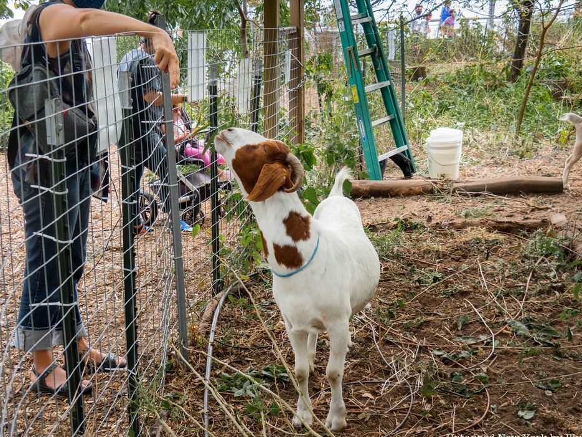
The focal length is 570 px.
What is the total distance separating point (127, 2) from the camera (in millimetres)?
6339

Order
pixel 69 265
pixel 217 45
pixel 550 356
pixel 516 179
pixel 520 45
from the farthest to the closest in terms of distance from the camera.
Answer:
pixel 520 45 > pixel 516 179 > pixel 217 45 > pixel 550 356 > pixel 69 265

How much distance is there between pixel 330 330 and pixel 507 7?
31.9ft

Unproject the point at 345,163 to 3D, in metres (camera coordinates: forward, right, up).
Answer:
(5.72, 0.55, 0.56)

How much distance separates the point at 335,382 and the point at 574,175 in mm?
6056

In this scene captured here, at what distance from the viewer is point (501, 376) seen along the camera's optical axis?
3.20 m

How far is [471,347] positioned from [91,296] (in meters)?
2.78

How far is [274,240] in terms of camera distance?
8.67 feet

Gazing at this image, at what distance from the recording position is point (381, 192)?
6676 mm

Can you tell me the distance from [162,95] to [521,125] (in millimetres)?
8006

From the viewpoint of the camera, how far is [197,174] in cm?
593

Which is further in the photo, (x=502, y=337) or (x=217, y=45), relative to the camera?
(x=217, y=45)

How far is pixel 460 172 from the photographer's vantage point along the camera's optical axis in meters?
7.84

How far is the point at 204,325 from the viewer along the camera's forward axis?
12.3 ft

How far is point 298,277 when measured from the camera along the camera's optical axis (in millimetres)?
2654

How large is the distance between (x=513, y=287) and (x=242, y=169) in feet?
8.49

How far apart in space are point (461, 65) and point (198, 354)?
11153 mm

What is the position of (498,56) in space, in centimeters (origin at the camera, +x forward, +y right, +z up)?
(1259, 462, 361)

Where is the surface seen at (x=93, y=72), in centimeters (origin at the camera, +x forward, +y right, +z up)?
(208, -72, 53)

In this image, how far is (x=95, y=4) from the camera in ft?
8.20

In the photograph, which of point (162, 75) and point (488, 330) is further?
point (488, 330)

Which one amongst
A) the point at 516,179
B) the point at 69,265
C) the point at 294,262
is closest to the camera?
the point at 69,265

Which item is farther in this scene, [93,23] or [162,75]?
[162,75]
